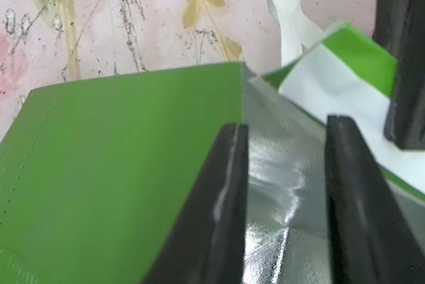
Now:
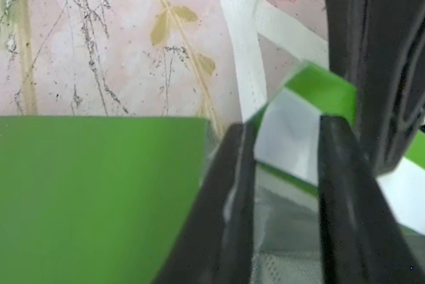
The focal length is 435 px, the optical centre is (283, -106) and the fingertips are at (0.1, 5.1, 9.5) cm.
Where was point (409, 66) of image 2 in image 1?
out of view
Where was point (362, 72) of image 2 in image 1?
[403, 45]
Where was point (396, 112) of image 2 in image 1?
out of view
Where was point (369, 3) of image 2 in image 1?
out of view
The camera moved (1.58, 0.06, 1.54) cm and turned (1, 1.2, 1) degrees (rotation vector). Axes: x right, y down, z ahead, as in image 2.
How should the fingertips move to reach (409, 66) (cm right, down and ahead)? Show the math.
In image 1: out of view, so can't triangulate
Estimated depth ≈ 10.1 cm
Right of the camera ≈ 2.9 cm
Down from the camera ≈ 3.7 cm
Offset = (right, down, depth) − fingertips = (2.9, 3.7, 10.1) − (0.1, 5.1, 9.5) = (2.8, -1.4, 0.6) cm
Between the fingers? maybe
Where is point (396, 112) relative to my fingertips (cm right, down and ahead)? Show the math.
In image 1: out of view, so can't triangulate
Estimated depth ≈ 10.5 cm
Right of the camera ≈ 2.7 cm
Down from the camera ≈ 4.9 cm
Offset = (right, down, depth) − fingertips = (2.7, 4.9, 10.5) − (0.1, 5.1, 9.5) = (2.6, -0.2, 1.0) cm
Between the fingers? maybe
